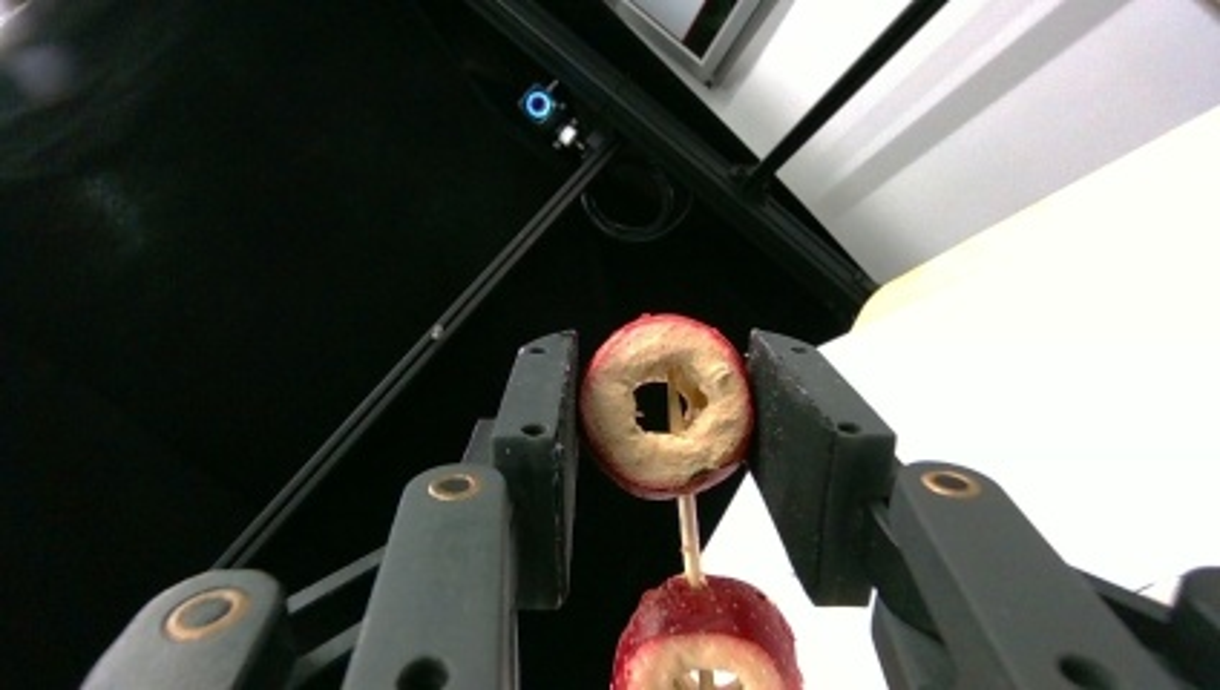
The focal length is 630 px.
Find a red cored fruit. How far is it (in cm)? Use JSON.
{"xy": [666, 349], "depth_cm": 10.6}
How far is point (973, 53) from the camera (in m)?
1.303
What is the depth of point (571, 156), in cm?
146.6
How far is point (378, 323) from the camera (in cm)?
123.8
